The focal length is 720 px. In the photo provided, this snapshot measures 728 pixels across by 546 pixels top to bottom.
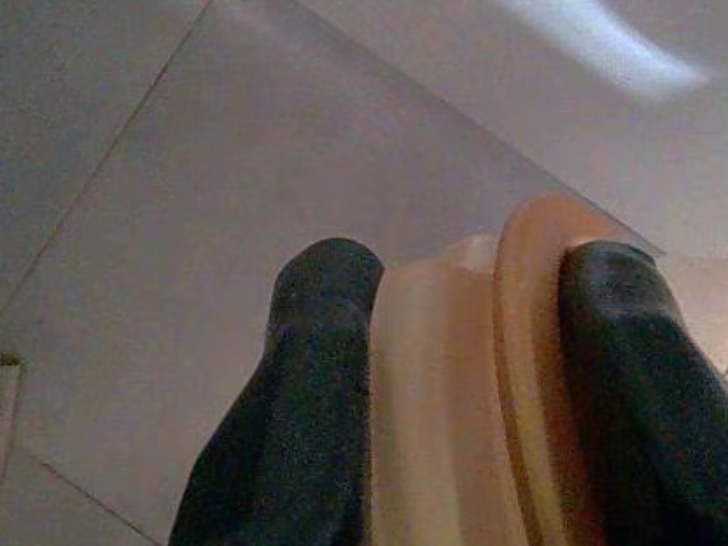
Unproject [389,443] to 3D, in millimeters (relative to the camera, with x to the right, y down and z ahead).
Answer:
(3, 18, 77)

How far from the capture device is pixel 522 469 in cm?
7.0

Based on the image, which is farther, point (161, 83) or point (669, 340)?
point (161, 83)

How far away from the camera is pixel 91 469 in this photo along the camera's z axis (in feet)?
2.320

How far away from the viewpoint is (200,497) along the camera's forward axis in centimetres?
6.3

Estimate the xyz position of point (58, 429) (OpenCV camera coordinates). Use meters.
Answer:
(-0.292, 0.150, 0.707)

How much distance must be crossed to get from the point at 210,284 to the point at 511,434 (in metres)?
0.634

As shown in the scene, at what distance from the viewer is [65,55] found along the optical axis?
69.0cm

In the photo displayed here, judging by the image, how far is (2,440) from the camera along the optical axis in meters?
0.711

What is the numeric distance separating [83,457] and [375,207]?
0.370 metres

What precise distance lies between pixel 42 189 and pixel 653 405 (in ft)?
2.376

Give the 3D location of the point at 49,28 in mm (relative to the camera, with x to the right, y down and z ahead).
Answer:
(-298, -233, 690)

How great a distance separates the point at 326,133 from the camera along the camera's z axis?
2.174 ft

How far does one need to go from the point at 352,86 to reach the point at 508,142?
153 mm

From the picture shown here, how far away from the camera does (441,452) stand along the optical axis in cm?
7.3

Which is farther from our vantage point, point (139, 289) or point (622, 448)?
point (139, 289)

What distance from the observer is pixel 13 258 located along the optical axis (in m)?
0.703

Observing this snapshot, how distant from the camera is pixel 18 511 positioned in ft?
2.345

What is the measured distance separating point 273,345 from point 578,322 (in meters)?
0.033

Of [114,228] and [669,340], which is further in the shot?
[114,228]
